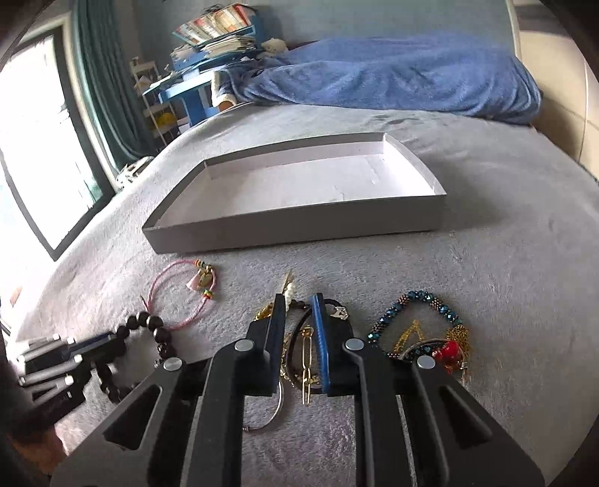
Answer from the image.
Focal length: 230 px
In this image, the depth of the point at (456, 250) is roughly 16.3 centimetres.
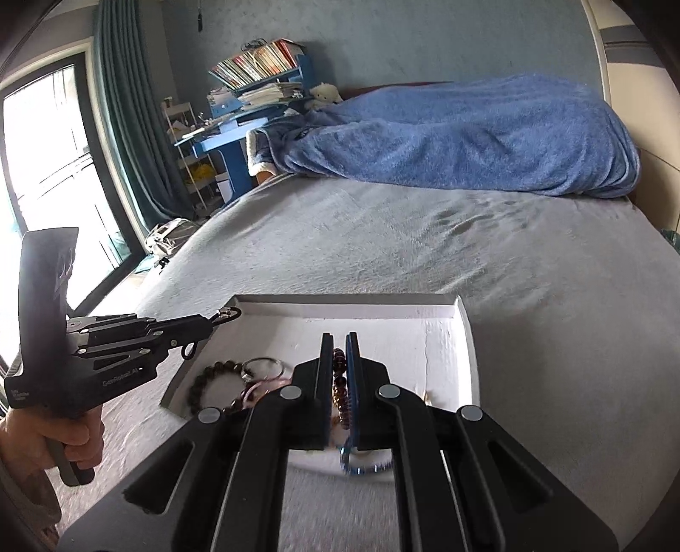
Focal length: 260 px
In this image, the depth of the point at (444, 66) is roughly 99.5 centimetres.
